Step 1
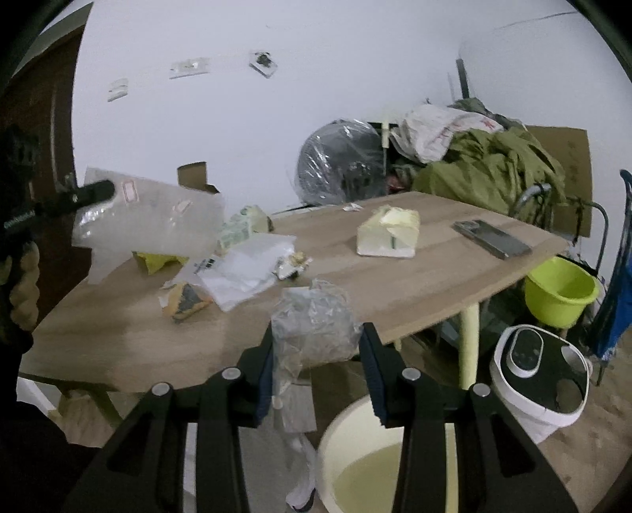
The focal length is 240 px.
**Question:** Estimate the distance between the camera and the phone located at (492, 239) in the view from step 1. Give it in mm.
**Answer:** 338 millimetres

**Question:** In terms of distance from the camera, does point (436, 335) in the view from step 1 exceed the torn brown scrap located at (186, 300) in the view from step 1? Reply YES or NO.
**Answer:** YES

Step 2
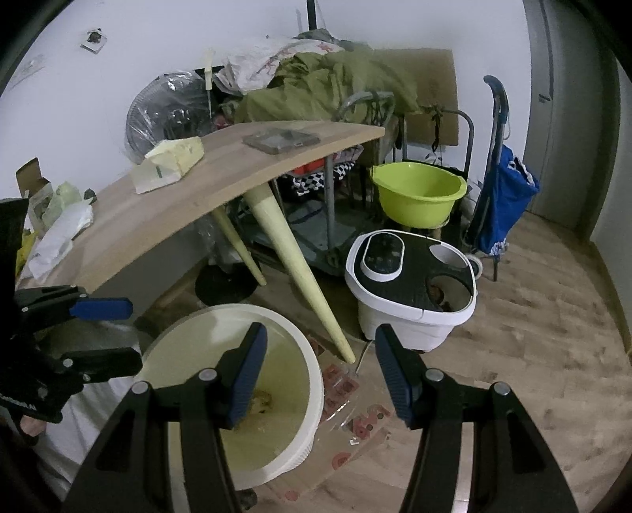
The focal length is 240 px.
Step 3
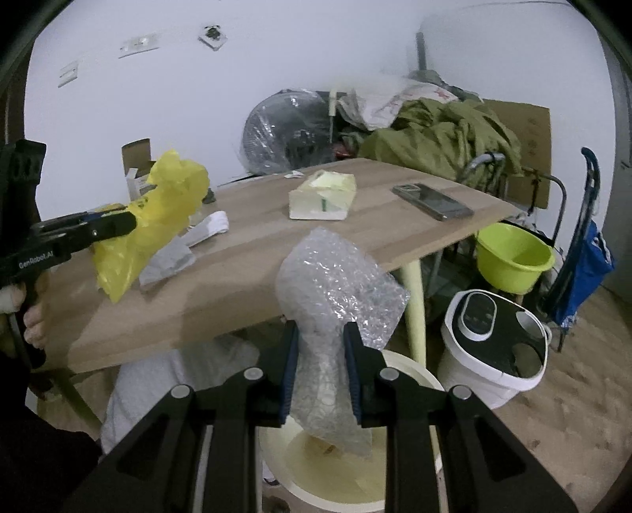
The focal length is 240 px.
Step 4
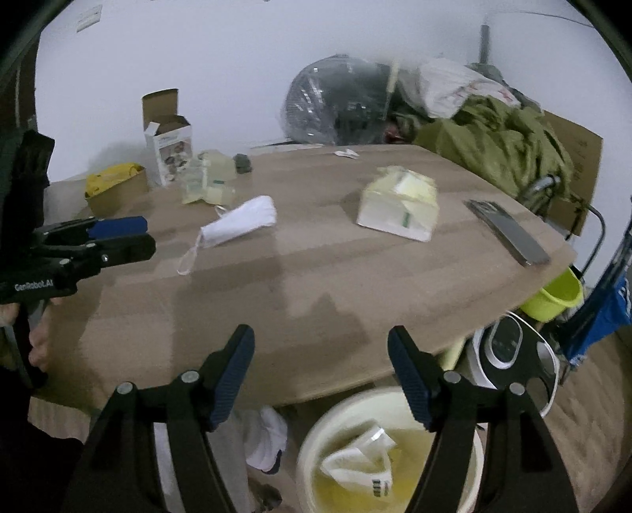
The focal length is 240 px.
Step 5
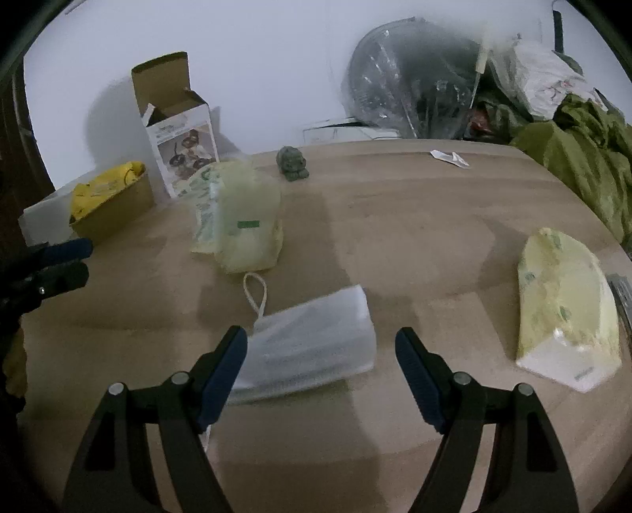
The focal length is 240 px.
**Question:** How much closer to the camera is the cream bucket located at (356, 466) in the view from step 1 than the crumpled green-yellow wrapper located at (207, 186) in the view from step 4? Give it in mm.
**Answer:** 79 millimetres

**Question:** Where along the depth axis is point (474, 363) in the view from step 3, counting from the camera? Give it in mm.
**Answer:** 511 millimetres

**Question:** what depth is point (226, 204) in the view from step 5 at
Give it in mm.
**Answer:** 165 millimetres

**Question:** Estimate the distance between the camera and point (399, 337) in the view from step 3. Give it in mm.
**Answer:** 1011 millimetres

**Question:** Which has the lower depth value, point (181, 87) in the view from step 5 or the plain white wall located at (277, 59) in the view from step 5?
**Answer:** Point (181, 87) in the view from step 5

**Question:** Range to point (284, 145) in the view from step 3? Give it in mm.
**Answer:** 837 millimetres

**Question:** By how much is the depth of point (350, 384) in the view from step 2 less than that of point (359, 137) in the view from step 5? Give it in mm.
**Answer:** 178 millimetres

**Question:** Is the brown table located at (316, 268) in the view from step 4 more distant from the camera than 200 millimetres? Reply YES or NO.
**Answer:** YES

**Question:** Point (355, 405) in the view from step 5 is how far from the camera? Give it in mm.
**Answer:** 122 millimetres

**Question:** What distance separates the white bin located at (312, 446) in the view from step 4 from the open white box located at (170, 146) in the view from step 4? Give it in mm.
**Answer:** 580 millimetres

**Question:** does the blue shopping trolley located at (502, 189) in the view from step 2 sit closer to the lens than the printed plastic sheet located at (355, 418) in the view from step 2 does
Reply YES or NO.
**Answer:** NO

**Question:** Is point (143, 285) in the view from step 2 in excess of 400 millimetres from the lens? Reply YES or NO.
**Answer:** YES

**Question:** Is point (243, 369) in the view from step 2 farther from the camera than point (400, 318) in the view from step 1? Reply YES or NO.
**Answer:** NO

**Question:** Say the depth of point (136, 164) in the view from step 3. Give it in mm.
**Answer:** 481 millimetres

